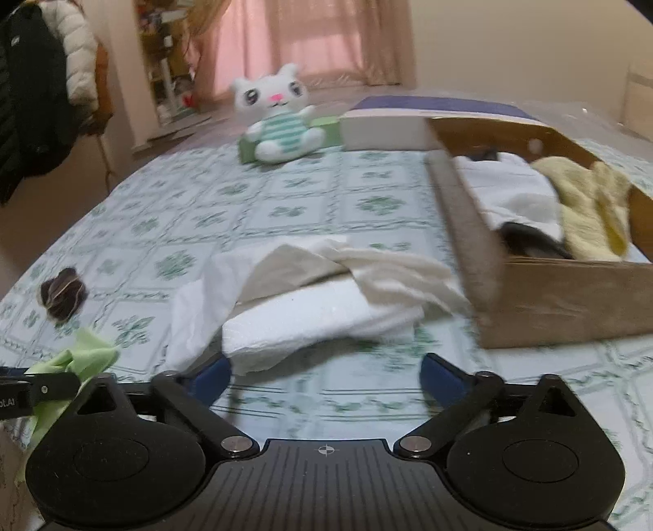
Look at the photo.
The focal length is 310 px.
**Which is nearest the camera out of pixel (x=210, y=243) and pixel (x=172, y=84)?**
pixel (x=210, y=243)

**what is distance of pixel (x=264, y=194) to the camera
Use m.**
around 0.368 metres

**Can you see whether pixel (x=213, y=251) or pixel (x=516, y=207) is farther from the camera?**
pixel (x=213, y=251)

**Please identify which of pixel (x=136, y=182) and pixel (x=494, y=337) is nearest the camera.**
pixel (x=494, y=337)

